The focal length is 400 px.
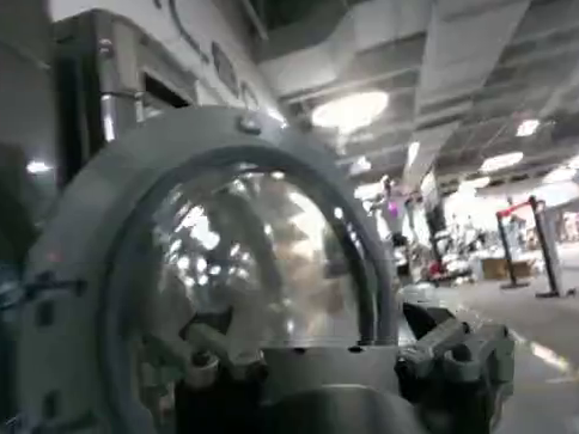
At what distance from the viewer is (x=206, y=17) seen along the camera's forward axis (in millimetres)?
3643

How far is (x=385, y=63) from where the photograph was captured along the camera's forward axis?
5958 millimetres

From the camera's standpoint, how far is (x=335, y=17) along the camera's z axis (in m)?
4.813

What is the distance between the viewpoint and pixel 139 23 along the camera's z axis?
241.7 cm

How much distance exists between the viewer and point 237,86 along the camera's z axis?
4.164 meters

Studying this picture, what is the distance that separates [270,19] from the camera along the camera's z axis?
5.094 metres

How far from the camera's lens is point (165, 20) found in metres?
2.795

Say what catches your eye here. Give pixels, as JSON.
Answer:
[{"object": "door", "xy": [244, 260]}]

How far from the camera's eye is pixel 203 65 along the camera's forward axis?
3.353 m
